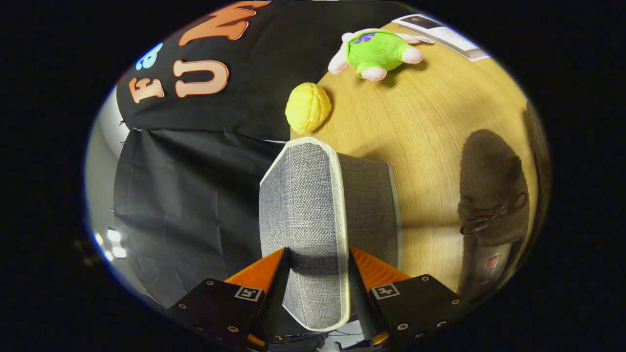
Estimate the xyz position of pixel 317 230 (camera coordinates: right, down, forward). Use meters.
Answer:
(0.000, 0.048, 0.135)

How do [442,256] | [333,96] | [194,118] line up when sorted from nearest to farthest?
[442,256]
[333,96]
[194,118]

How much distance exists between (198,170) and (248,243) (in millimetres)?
513

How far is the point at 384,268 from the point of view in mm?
95

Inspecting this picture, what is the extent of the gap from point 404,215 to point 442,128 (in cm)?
18.4

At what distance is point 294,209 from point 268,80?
0.702m

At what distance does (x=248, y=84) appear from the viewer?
0.548 metres

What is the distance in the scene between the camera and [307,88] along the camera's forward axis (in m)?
0.378

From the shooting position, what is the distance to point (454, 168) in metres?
0.170

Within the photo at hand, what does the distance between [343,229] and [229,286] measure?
0.100m

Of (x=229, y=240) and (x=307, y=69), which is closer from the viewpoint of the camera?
(x=307, y=69)

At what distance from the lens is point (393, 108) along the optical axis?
25.9 cm

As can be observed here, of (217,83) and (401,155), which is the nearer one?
(401,155)

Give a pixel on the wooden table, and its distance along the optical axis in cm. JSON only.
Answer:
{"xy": [430, 122], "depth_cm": 19.8}

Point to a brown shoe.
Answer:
(491, 190)

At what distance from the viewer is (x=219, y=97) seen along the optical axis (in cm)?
58.5

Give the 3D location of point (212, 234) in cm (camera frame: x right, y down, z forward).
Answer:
(-52.3, 29.9, 63.2)

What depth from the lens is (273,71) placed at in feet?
1.623

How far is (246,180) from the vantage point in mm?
813
